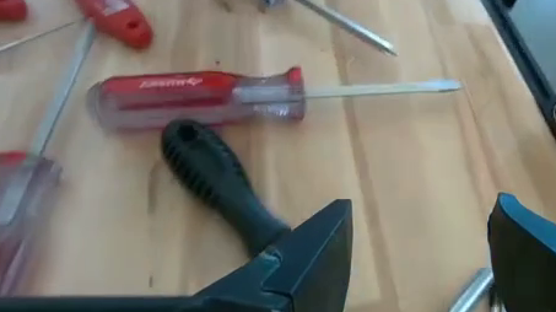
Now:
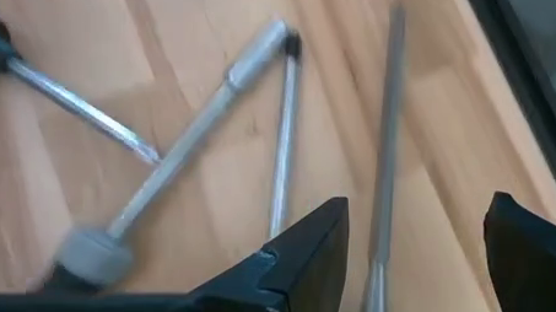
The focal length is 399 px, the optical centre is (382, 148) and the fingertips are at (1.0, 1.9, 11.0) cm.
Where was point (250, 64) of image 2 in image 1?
[468, 304]
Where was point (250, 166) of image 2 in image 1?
out of view
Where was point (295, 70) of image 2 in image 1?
out of view
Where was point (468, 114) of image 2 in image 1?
out of view
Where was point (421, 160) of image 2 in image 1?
out of view
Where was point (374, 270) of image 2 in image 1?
out of view
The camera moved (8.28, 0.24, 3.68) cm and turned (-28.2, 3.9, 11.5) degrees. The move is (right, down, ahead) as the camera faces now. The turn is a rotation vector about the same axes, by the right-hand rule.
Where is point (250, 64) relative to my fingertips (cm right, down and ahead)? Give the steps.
Same point in image 1: (468, 304)
Lens distortion: small
With the camera's turn undone = (468, 304) rotated by (28.2, -3.9, -11.5) degrees = (444, 85)
Disparity in x = 444 - 250 = 194 px
Pixels from centre = 444 - 382 = 62 px
Depth = (focal length × move right - pixels from centre × move ahead) / disparity = (399 × 8.28 - 62 × 3.68) / 194 = (3303.72 - 228.16) / 194 = 3075.56 / 194 = 15.9 cm
Right of the camera = (x - centre x) × depth / focal length = (250 - 382) × 15.9 / 399 = -5.3 cm
Down from the camera = (y - centre y) × depth / focal length = (64 - 148) × 15.9 / 399 = -3.3 cm
From the fingertips = (right, down, depth) - fingertips = (-5.3, -3.3, 15.9) - (1.0, 1.9, 11.0) = (-6.3, -5.2, 4.9) cm
Between the fingers? no
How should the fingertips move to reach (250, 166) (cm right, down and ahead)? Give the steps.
Same point in image 1: out of view, so can't triangulate
Depth by eye ≈ 15.9 cm
Right of the camera = (x - centre x) × depth / focal length = (250 - 382) × 15.9 / 399 = -5.3 cm
Down from the camera = (y - centre y) × depth / focal length = (166 - 148) × 15.9 / 399 = 0.7 cm
From the fingertips = (right, down, depth) - fingertips = (-5.3, 0.7, 15.9) - (1.0, 1.9, 11.0) = (-6.3, -1.2, 4.9) cm
Between the fingers? no
